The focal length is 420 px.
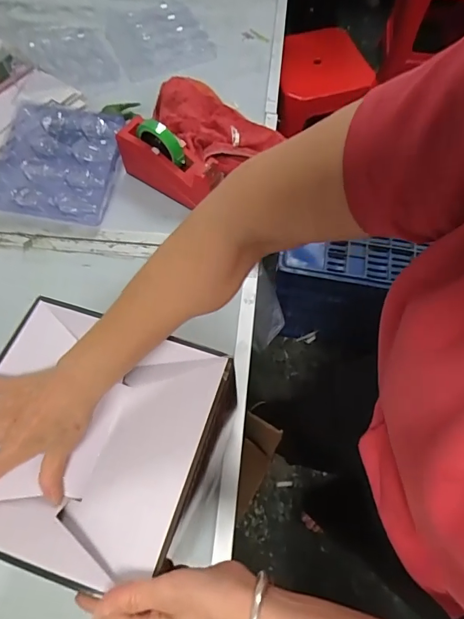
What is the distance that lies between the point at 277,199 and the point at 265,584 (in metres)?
0.29

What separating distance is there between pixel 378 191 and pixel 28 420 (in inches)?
13.38

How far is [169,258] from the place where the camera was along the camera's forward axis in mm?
321

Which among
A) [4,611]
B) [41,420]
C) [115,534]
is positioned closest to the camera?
[41,420]

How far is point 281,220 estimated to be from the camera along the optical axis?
27.5 cm

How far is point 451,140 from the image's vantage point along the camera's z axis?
18.9cm

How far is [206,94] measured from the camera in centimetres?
84.5

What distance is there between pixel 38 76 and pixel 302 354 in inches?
38.74

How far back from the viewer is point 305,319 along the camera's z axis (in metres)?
1.26

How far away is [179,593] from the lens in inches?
12.45

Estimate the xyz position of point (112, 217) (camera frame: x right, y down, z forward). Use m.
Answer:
(-0.218, -0.169, 0.772)

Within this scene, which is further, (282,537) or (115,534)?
(282,537)

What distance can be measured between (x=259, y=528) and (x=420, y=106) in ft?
3.77

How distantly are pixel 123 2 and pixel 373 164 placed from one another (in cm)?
108.7

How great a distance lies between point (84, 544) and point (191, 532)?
21.0 cm

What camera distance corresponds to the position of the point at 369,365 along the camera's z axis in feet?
4.11

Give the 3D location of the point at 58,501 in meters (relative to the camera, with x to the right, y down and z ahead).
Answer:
(-0.161, 0.178, 0.405)

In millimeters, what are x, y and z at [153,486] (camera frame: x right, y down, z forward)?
(-80, 181, 441)

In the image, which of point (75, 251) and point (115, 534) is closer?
point (115, 534)

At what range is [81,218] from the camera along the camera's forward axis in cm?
76.2

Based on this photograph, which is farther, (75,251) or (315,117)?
(315,117)

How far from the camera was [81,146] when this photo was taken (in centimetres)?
77.8

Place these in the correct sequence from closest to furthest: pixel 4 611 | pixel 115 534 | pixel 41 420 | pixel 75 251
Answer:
pixel 41 420
pixel 115 534
pixel 4 611
pixel 75 251
